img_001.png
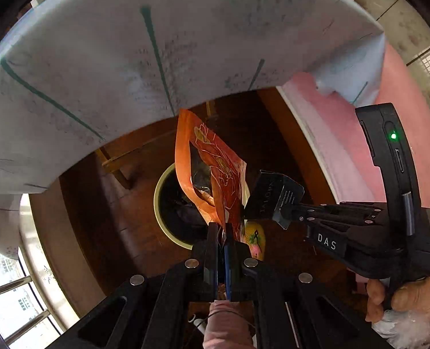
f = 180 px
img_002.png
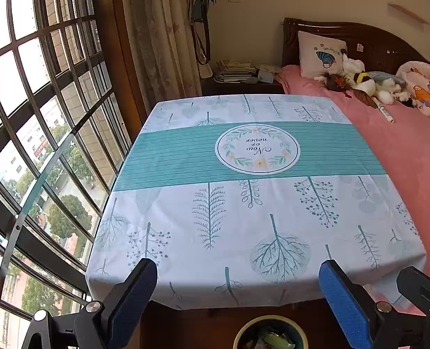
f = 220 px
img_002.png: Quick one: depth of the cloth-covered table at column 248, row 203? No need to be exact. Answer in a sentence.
That's 17 inches.

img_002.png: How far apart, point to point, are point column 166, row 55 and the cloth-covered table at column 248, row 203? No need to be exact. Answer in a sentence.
It's about 44 inches.

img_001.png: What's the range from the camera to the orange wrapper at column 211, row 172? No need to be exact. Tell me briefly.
Close to 5 inches.

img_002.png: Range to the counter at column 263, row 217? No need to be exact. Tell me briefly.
16 inches from the camera.

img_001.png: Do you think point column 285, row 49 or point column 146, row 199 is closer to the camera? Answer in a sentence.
The closer one is point column 285, row 49.

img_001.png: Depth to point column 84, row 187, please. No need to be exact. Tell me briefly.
About 27 inches.

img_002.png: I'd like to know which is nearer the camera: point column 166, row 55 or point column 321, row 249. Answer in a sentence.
It looks like point column 321, row 249 is nearer.

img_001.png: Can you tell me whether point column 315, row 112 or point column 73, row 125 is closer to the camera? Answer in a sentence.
It's point column 73, row 125.

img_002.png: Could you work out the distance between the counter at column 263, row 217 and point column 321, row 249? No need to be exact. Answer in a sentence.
It comes to 5 inches.

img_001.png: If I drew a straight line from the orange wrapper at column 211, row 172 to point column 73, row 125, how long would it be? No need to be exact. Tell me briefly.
Just about 6 inches.

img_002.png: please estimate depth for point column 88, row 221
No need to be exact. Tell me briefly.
Around 31 inches.

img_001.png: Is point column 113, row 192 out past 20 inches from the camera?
yep

